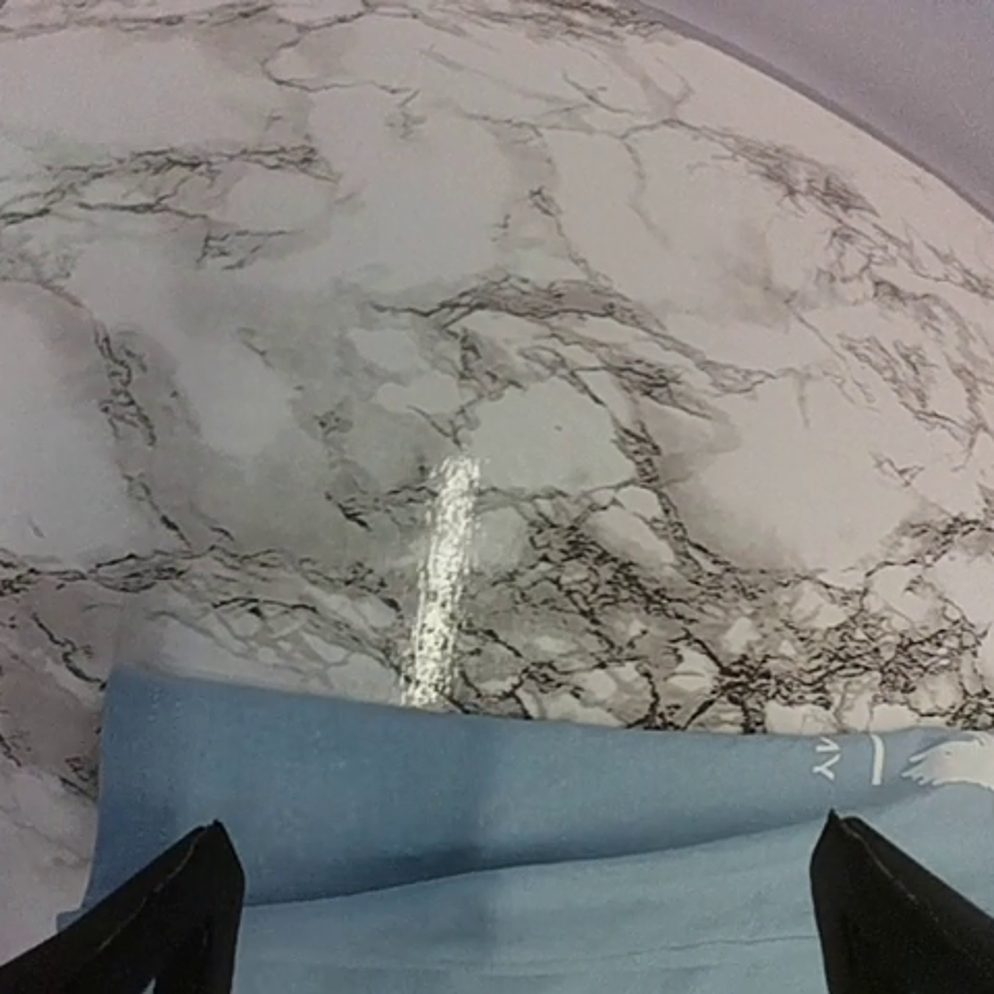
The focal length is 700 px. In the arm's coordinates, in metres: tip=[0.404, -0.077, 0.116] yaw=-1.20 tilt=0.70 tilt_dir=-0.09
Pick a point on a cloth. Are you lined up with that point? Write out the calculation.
Cloth: pixel (427, 854)
Spot straight below the gripper: (405, 765)
Gap right in the picture ≈ 0.005 m
Gap up in the picture ≈ -0.027 m
Picture right, in the arm's axes = (cos(yaw), sin(yaw)) = (cos(-1.20), sin(-1.20)) = (0.362, -0.932)
Picture up, in the arm's axes = (-sin(yaw), cos(yaw)) = (0.932, 0.362)
Move = gap right · picture right + gap up · picture up = 0.005 · (0.362, -0.932) + (-0.027) · (0.932, 0.362) = (-0.023, -0.014) m
Goal = tip + move = (0.404, -0.077) + (-0.023, -0.014) = (0.381, -0.091) m
Distance to move = √((-0.023)² + (-0.014)²) = 0.027 m
Lined up (within 0.02 m)? 0.027 ≥ 0.02, so no
